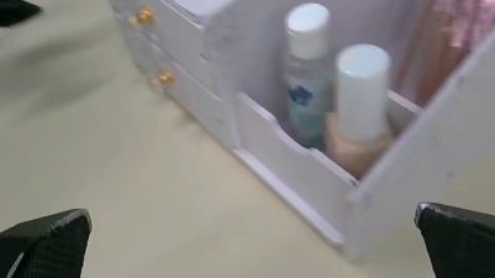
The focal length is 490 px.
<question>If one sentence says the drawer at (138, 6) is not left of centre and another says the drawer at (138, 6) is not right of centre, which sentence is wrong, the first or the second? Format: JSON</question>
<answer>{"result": "the first"}</answer>
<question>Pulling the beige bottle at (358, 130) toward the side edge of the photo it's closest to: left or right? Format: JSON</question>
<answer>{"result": "right"}</answer>
